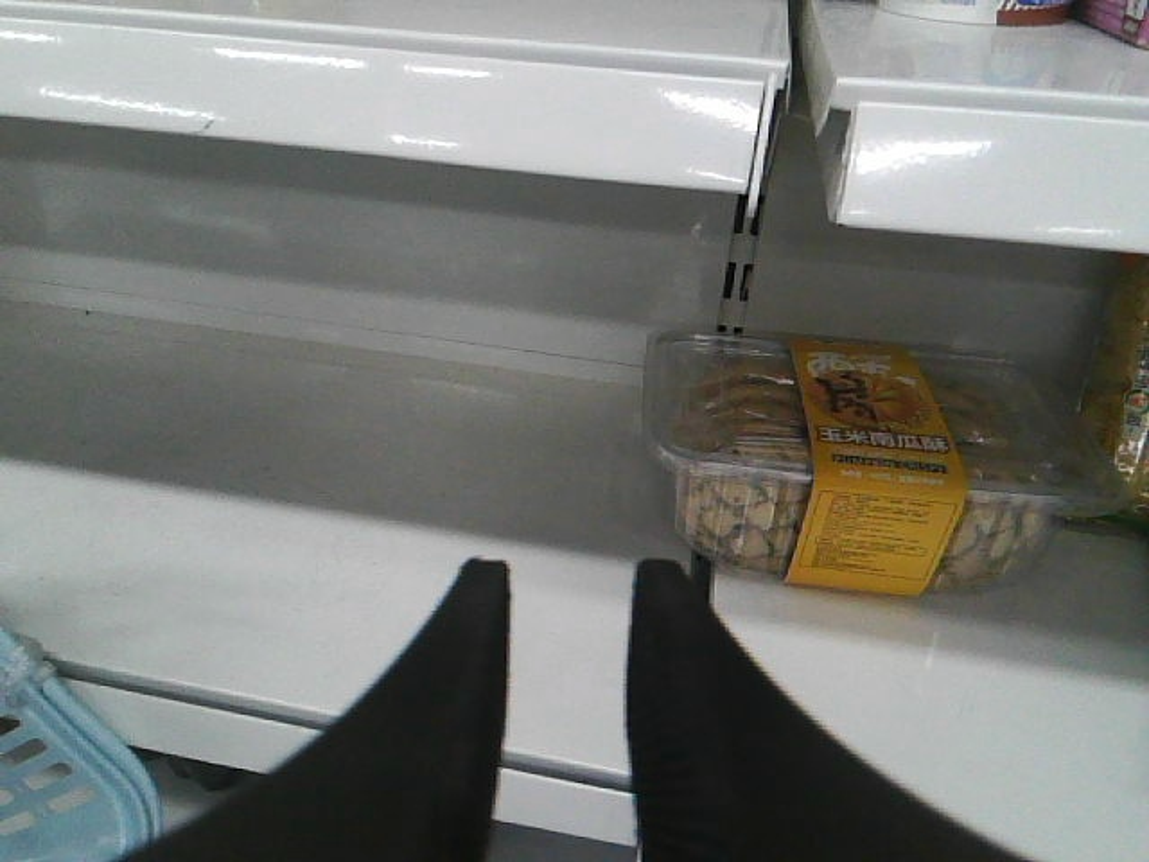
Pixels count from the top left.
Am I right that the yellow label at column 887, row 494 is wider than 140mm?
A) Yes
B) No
B

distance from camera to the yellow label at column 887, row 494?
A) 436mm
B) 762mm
A

